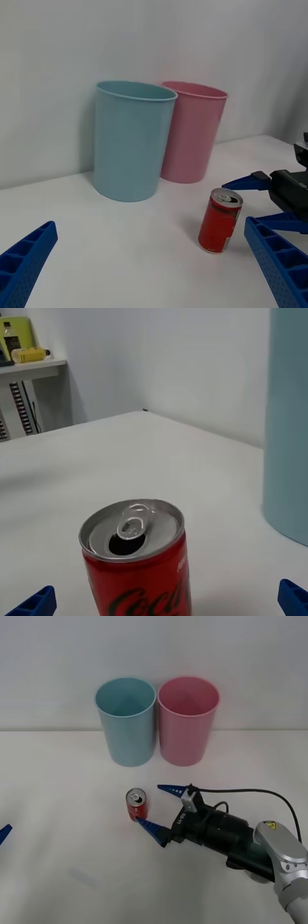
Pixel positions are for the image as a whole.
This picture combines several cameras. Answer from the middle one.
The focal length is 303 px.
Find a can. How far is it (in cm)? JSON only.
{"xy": [142, 596], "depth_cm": 14.0}
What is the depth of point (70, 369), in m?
1.347
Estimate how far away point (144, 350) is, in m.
0.739
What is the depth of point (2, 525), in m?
0.365
